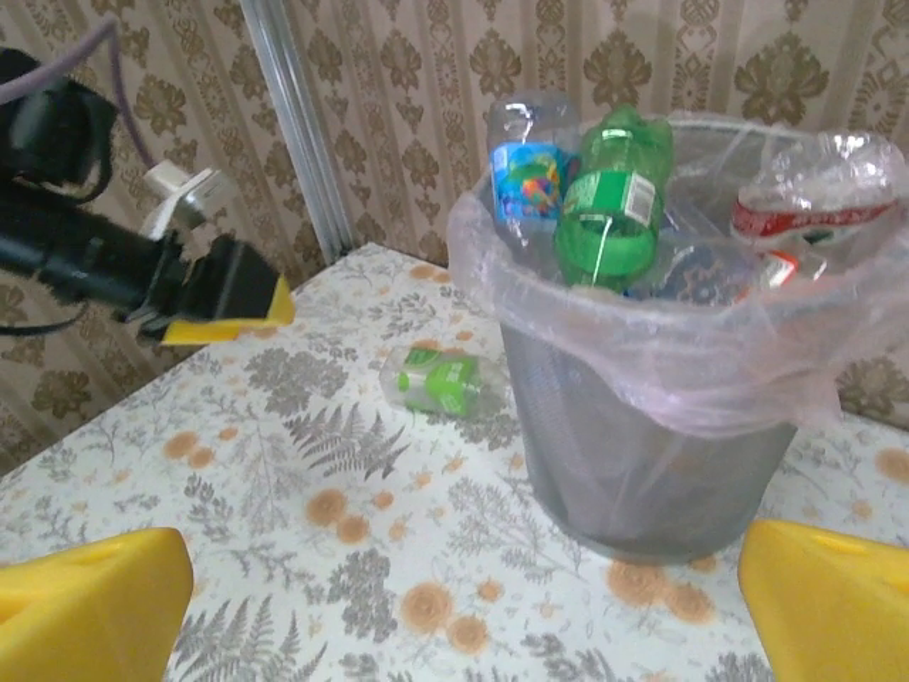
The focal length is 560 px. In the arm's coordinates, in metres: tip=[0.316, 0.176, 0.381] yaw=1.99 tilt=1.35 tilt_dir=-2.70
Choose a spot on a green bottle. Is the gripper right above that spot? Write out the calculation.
Green bottle: pixel (607, 230)
Spot straight below the gripper: below the image
Offset right in the image: about 0.079 m
Offset up in the image: about 0.238 m
Image right, in the arm's axes = (cos(yaw), sin(yaw)) = (cos(1.99), sin(1.99)) = (-0.407, 0.913)
Image up, in the arm's axes = (-sin(yaw), cos(yaw)) = (-0.913, -0.407)
Move = offset right * image right + offset up * image up = 0.079 * (-0.407, 0.913) + 0.238 * (-0.913, -0.407) = (-0.249, -0.025) m
Goal = tip + move = (0.316, 0.176) + (-0.249, -0.025) = (0.067, 0.151) m
Length of the move = sqrt((-0.249)^2 + (-0.025)^2) = 0.250 m
Lined up (within 0.02 m)? 0.250 >= 0.02, so no
